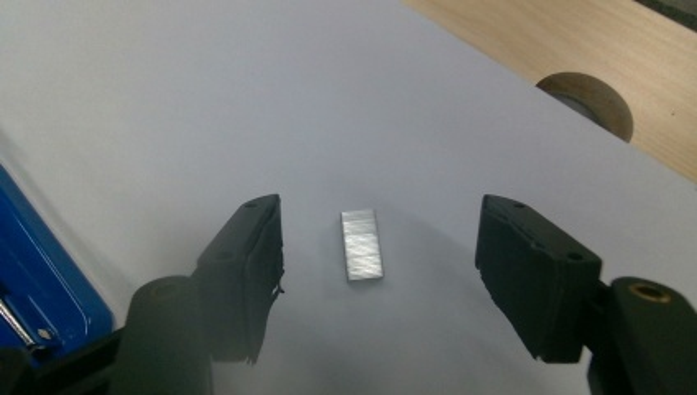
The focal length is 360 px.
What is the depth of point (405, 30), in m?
0.16
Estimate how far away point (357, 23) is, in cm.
16.3
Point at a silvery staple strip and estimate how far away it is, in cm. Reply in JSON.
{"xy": [359, 224], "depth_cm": 12.6}
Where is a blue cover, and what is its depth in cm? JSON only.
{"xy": [55, 302], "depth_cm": 11.3}
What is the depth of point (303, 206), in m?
0.14
